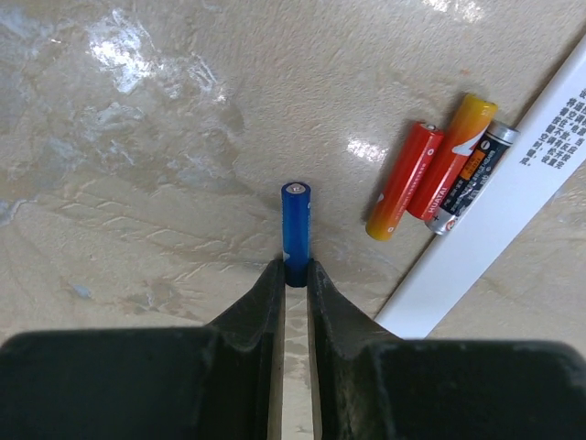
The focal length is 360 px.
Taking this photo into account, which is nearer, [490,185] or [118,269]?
[490,185]

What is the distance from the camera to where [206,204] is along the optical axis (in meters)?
0.133

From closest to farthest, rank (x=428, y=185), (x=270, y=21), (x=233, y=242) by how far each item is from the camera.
(x=270, y=21) → (x=428, y=185) → (x=233, y=242)

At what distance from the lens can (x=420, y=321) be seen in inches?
6.65

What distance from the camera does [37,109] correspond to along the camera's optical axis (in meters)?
0.111

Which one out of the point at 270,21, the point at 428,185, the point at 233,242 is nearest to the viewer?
the point at 270,21

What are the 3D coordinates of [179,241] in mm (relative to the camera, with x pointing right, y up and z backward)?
(-48, -6, -142)

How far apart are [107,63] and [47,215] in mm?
65

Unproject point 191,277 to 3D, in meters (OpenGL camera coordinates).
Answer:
(-0.046, -0.022, -0.153)

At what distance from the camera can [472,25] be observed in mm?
102

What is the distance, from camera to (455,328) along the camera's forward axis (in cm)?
17.7

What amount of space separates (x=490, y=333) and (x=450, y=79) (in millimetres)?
131

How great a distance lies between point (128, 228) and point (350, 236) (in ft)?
0.282

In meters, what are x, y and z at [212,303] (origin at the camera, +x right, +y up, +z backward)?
(-0.039, -0.035, -0.163)

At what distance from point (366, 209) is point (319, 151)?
0.098 feet

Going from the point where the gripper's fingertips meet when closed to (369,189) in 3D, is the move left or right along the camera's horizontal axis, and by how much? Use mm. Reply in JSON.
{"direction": "right", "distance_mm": 27}

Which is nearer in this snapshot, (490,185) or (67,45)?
(67,45)

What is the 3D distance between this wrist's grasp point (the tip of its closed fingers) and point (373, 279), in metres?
0.034

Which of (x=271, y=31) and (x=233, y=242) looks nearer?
(x=271, y=31)

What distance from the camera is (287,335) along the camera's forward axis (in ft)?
0.579

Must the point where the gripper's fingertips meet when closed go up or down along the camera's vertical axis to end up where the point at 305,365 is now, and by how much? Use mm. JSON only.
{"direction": "down", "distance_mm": 56}

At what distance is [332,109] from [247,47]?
0.031 m

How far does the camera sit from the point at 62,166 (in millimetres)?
122

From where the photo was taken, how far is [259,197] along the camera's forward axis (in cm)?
13.2

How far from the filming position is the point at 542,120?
0.113 metres

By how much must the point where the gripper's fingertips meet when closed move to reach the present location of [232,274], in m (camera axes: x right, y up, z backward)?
(-0.027, -0.003, -0.003)

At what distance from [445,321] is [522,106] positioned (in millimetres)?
103
